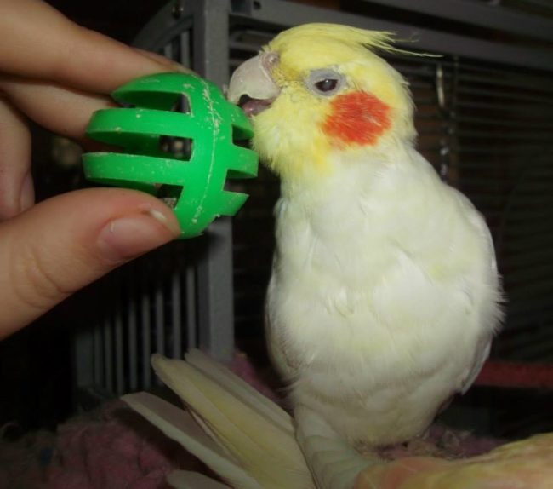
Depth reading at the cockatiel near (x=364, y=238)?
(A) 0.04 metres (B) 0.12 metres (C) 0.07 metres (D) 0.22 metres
D
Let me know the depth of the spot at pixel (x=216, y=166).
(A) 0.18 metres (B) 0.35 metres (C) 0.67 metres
A
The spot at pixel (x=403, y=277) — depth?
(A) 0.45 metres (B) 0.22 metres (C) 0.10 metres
B
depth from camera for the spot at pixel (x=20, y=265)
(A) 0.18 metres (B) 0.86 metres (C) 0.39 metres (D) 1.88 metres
A
